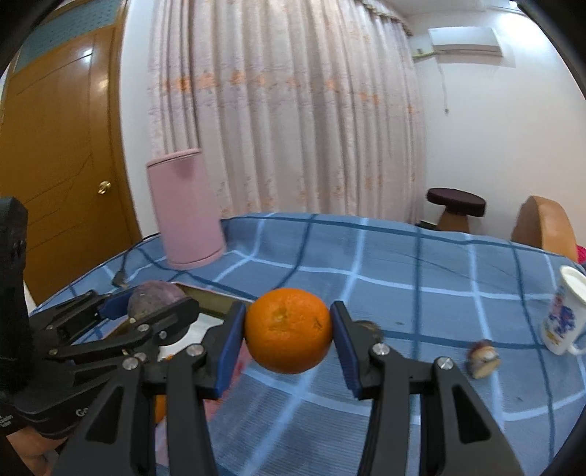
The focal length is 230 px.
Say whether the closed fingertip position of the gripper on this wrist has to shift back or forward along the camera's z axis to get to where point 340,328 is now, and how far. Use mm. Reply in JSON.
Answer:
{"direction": "back", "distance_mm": 38}

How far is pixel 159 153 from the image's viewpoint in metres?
0.797

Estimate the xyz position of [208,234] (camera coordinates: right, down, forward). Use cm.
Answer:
(-15.5, -3.2, 42.8)

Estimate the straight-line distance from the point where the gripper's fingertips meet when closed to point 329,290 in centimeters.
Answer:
20.1

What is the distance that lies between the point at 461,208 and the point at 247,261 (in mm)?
1931

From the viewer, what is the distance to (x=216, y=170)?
998 mm

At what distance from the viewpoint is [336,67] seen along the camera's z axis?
1108 mm

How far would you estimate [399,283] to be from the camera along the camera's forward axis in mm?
311

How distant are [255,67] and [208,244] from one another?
1.077 metres

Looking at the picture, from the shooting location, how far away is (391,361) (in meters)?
0.065

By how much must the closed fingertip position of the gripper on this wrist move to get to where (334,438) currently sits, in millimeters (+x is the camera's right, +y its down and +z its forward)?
(39, 117, 3)

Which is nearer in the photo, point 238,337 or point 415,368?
point 415,368

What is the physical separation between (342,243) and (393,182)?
5.932ft

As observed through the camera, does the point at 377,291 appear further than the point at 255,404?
Yes

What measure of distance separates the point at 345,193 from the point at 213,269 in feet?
4.110

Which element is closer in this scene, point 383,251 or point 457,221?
point 383,251

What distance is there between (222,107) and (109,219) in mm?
790

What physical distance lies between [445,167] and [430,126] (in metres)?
0.478

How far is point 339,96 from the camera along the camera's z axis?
1212 millimetres

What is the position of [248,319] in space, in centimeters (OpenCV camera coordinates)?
(-1.8, 3.4, 10.6)

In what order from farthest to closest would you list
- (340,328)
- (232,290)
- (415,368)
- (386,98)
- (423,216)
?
(423,216)
(386,98)
(232,290)
(340,328)
(415,368)

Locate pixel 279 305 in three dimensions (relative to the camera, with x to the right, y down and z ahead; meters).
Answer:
(-0.003, 0.026, 0.104)

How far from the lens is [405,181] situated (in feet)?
6.225

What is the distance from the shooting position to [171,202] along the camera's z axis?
37.0 cm

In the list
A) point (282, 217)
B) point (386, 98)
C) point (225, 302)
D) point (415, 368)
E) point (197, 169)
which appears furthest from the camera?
point (386, 98)

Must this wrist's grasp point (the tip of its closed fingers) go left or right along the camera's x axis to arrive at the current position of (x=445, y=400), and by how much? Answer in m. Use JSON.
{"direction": "right", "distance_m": 0.048}

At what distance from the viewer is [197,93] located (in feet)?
2.664
